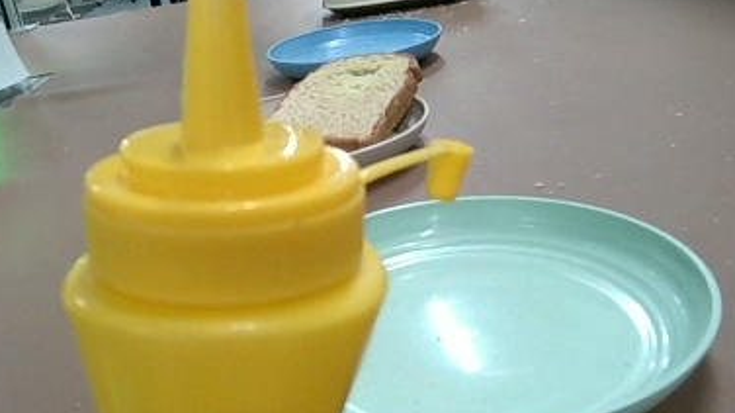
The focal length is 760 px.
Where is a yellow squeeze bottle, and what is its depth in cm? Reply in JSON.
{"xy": [227, 286], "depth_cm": 8.1}
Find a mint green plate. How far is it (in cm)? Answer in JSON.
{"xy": [540, 321], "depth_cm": 34.0}
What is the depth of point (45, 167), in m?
0.682
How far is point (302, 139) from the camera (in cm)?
9.0
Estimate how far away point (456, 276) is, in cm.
38.5
